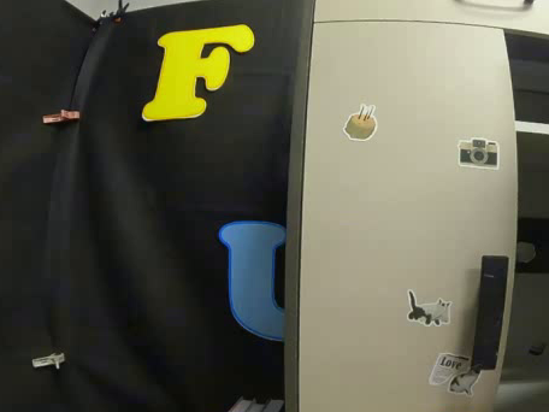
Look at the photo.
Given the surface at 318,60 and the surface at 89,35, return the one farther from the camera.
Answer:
surface at 89,35
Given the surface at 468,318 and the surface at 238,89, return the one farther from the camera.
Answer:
surface at 238,89
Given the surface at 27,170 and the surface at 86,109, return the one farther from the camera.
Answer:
surface at 86,109
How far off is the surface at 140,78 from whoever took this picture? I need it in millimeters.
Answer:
961
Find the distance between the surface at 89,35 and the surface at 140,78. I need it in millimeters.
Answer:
293
